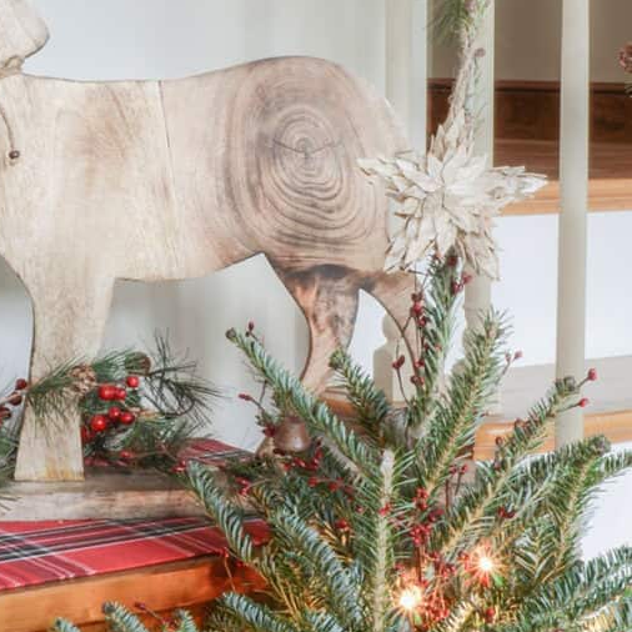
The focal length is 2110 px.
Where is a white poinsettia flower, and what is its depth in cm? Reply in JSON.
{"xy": [450, 191], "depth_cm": 163.5}
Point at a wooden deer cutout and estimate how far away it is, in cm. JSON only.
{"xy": [110, 138], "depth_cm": 176.6}
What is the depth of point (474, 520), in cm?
155.2
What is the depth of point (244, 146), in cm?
177.5
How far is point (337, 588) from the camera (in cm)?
147.2
